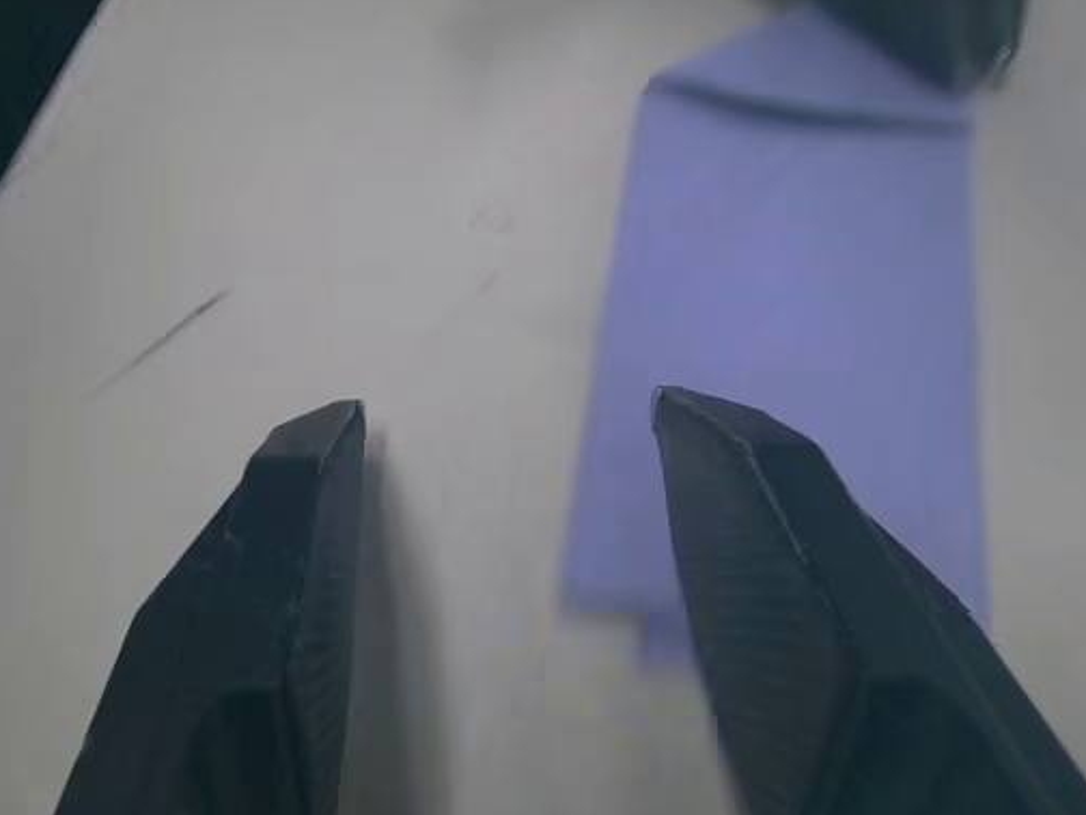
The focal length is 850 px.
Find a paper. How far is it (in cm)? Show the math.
Location: (794, 272)
Edges: (599, 338), (974, 325)
Span in the image = sqrt((974 - 599)**2 + (338 - 325)**2) = 375 px
Real span ~ 5.0 cm
Distance = focal length * real span / span in the image = 850 * 5.0 / 375 = 11.3 cm
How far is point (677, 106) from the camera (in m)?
0.134
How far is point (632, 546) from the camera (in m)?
0.099
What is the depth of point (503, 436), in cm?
10.9
